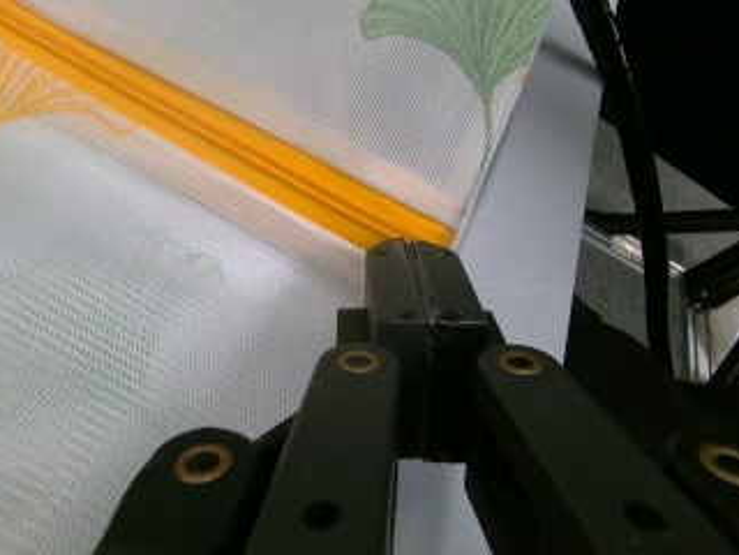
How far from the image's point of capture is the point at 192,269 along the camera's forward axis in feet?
0.32

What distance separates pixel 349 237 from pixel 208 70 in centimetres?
5.5

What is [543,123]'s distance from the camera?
16.7 cm

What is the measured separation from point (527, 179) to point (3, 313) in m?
0.13

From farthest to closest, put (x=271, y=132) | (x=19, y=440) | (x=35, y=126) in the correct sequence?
(x=271, y=132) > (x=35, y=126) > (x=19, y=440)

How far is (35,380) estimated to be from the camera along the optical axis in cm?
8.0

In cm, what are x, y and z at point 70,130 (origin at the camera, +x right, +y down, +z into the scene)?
(-6.2, -3.0, 10.1)

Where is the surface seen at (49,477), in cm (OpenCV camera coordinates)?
(-4.8, 3.0, 7.4)

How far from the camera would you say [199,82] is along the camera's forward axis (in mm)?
121

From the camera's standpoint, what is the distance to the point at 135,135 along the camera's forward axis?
0.11 meters

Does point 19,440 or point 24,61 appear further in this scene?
point 24,61

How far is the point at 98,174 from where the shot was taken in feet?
0.33

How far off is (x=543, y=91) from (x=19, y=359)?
171mm

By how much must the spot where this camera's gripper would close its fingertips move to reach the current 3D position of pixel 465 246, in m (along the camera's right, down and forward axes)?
(0.018, -0.016, 0.017)

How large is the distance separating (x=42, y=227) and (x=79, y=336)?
2.2 centimetres

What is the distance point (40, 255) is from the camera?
0.09 meters

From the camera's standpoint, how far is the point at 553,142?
0.17 m

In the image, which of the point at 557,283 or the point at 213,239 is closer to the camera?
the point at 213,239

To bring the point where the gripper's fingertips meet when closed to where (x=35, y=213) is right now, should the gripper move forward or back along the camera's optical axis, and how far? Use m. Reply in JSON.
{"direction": "back", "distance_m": 0.023}

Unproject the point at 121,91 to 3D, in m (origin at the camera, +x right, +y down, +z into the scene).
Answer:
(-0.056, -0.042, 0.111)

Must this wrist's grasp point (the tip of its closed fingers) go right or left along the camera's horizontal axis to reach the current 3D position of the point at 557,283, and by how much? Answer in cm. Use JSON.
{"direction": "right", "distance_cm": 4.4}

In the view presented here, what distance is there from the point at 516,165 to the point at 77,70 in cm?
11.8

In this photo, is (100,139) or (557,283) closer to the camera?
(100,139)

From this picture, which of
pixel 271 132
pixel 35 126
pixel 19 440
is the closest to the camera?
pixel 19 440

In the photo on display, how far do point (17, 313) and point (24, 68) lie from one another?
0.186 ft

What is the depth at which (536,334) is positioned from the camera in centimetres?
12.6

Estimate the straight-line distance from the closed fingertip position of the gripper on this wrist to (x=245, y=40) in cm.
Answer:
8.2
